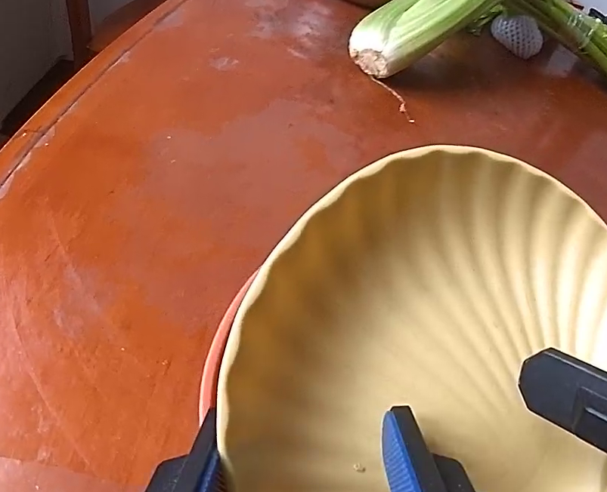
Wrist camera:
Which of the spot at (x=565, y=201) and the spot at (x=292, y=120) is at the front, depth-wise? the spot at (x=565, y=201)
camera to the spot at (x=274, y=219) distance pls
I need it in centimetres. roughly 22 cm
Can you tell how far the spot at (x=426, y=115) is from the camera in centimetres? roughly 32 cm
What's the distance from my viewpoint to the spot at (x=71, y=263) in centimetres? roughly 18 cm
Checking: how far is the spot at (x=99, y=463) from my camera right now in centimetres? roughly 14 cm
